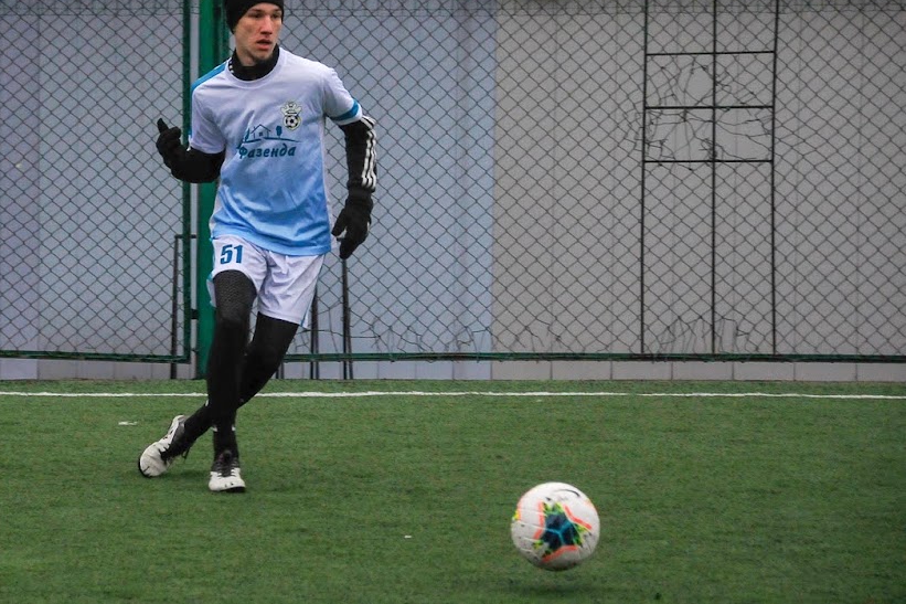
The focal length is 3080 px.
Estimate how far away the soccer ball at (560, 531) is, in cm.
793.7
